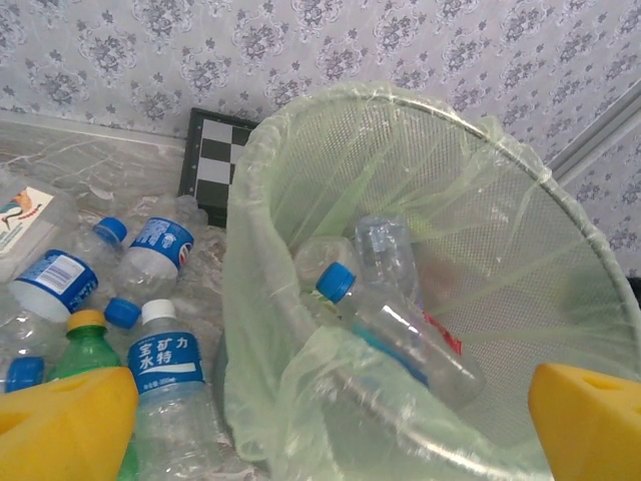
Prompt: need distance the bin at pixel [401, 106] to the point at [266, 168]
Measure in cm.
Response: 15.3cm

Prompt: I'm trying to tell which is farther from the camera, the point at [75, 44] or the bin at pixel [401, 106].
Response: the point at [75, 44]

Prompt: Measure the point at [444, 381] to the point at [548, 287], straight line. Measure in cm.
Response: 11.4cm

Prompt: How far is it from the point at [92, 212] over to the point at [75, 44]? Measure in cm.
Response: 20.5cm

